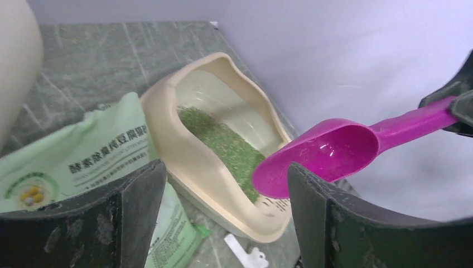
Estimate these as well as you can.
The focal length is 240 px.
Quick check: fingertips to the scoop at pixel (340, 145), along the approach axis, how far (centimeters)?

roughly 5.4 cm

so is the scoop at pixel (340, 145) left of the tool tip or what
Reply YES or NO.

NO

